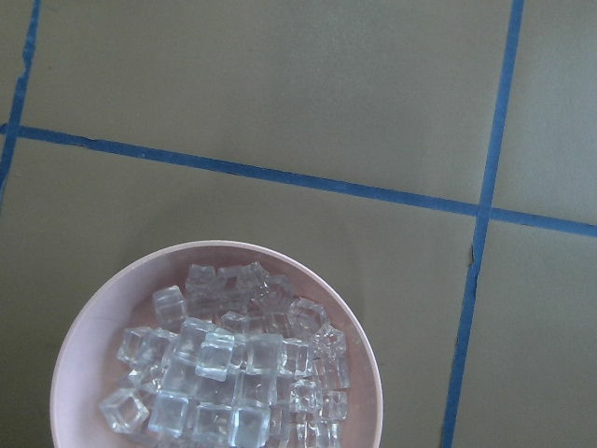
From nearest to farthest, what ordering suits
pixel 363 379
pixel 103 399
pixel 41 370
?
pixel 363 379
pixel 103 399
pixel 41 370

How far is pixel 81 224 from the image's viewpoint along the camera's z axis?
36.1 cm

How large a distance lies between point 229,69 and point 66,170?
0.529ft

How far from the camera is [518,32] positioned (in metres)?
0.367

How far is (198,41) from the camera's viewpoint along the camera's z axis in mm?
367

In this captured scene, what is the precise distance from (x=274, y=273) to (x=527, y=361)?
0.226m

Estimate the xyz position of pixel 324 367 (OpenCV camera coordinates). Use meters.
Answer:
(0.017, 0.103, 0.307)

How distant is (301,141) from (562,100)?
223mm

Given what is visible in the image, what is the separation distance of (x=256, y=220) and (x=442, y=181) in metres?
0.159

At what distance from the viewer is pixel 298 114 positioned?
1.196 feet

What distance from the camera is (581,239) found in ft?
1.182

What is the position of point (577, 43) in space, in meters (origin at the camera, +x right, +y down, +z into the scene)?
(0.238, -0.153, 0.366)

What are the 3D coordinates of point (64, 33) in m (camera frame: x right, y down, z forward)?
(-0.201, -0.162, 0.368)

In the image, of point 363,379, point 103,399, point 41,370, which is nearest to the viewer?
point 363,379

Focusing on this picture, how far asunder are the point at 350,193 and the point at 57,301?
26.1cm

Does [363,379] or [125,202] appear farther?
[125,202]

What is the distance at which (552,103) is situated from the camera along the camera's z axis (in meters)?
0.364

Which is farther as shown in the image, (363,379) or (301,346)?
(301,346)

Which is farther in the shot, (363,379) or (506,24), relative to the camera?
(506,24)

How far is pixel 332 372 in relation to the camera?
1.007 ft

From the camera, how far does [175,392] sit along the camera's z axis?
29.7 cm

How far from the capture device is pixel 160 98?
0.365 meters

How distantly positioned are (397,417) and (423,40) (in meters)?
0.317
